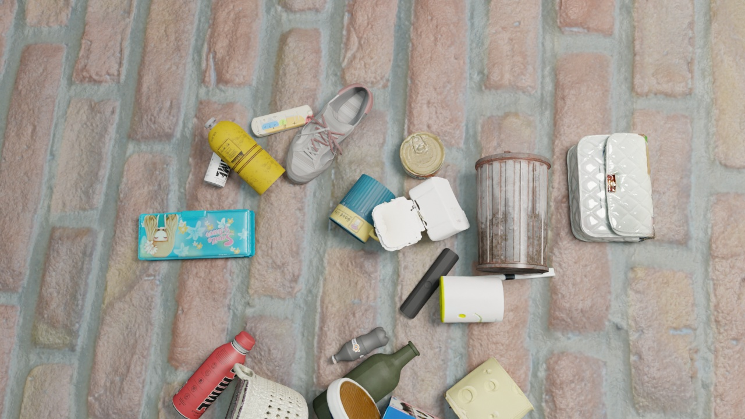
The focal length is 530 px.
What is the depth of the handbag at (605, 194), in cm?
96.3
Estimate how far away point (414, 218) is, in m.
0.897
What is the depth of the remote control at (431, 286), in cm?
99.5
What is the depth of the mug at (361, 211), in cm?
99.2
